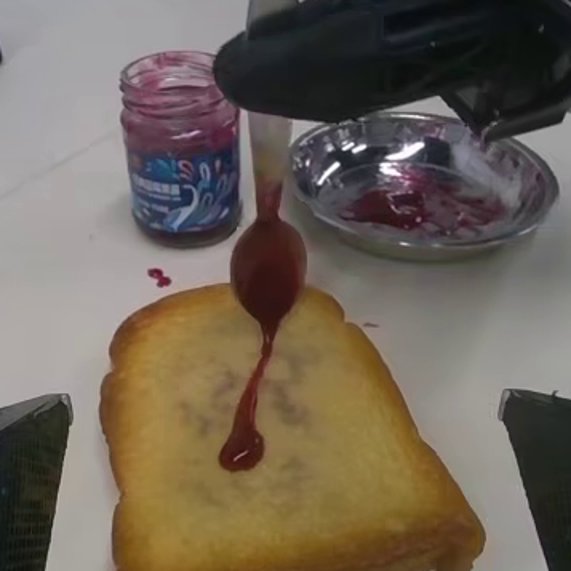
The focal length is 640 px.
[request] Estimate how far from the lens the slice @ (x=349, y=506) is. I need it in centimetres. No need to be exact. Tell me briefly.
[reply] Relative to the camera, the slice @ (x=349, y=506) sits at a depth of 19 centimetres.
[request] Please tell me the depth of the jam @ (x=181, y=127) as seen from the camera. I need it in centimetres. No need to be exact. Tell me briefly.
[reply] The jam @ (x=181, y=127) sits 28 centimetres from the camera.
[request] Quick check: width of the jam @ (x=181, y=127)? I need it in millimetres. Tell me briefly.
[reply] From the image, the width of the jam @ (x=181, y=127) is estimated at 52 millimetres.
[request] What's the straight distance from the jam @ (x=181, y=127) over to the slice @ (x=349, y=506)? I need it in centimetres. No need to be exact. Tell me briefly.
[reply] As the crow flies, the jam @ (x=181, y=127) to the slice @ (x=349, y=506) is 18 centimetres.
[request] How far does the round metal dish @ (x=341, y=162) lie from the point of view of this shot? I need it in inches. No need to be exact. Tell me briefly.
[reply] The round metal dish @ (x=341, y=162) has a depth from the camera of 14 inches.
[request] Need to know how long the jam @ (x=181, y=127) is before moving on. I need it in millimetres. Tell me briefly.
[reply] Lengthwise, the jam @ (x=181, y=127) comes in at around 90 millimetres.
